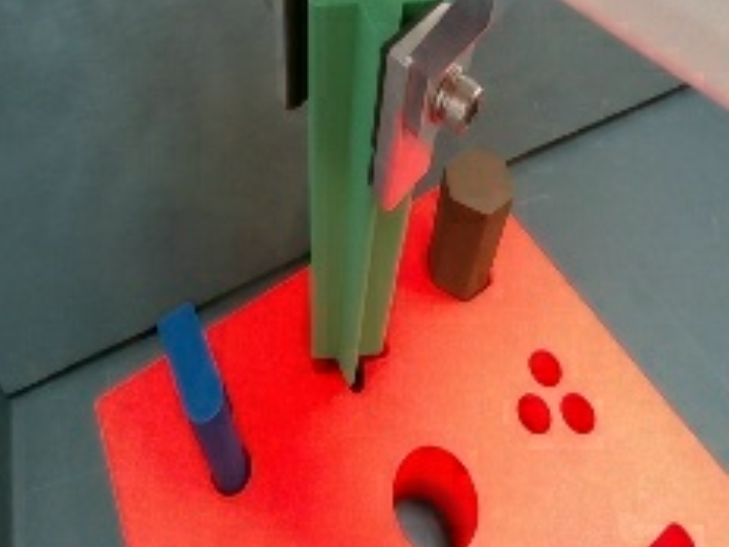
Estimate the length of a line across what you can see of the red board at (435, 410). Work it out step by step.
Actual span ≈ 26.4 cm
Opposite edges: (98, 410), (670, 410)
Span in pixels = 670 − 98 = 572 px
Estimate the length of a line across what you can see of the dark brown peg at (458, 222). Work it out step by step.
Actual span ≈ 3.0 cm
Opposite edges: (435, 218), (499, 231)
Span in pixels = √((499 − 435)² + (231 − 218)²) = 65 px
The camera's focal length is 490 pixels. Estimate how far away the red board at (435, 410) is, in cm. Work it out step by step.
Depth = focal length × actual span ÷ span in pixels = 490 × 26.4 ÷ 572 = 22.6 cm
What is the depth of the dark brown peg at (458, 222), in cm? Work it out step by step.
Depth = focal length × actual span ÷ span in pixels = 490 × 3.0 ÷ 65 = 22.6 cm
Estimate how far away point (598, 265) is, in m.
0.325
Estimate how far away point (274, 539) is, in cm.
20.1
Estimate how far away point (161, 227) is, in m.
0.298
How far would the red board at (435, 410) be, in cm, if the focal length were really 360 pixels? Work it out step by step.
Depth = focal length × actual span ÷ span in pixels = 360 × 26.4 ÷ 572 = 16.6 cm
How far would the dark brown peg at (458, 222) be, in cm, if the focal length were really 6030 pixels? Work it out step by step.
Depth = focal length × actual span ÷ span in pixels = 6030 × 3.0 ÷ 65 = 278.3 cm
